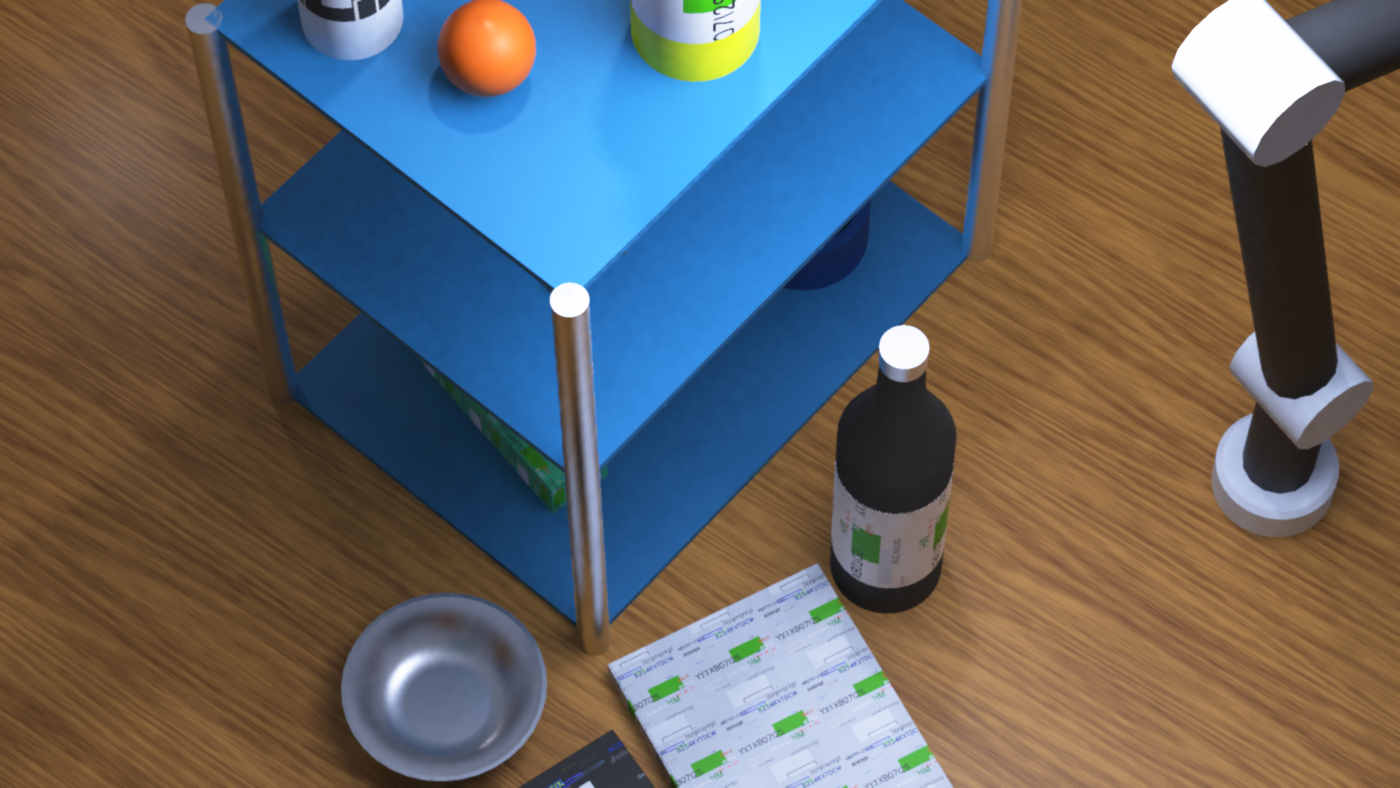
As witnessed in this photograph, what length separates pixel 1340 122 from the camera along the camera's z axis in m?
2.76

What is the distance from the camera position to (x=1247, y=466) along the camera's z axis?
2576mm

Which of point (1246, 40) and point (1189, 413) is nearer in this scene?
point (1246, 40)

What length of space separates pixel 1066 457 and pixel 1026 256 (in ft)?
0.53

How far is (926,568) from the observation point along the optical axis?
253.3 centimetres

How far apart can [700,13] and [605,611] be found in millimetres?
501

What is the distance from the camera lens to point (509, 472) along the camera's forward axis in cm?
262.0

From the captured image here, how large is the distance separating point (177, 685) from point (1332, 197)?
885mm

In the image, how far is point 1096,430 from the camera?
103.94 inches

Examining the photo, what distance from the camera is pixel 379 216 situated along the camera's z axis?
8.047 ft

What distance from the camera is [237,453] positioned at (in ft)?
8.65

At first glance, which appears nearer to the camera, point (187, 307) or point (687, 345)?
point (687, 345)

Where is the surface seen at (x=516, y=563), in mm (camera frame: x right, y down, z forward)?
(-124, 115, 2587)

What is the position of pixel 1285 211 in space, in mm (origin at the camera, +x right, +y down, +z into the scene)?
(332, -103, 2167)

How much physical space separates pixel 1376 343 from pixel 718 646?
0.52 meters

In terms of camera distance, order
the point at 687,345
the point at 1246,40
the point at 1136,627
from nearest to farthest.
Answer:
1. the point at 1246,40
2. the point at 687,345
3. the point at 1136,627

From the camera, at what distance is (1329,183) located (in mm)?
2734
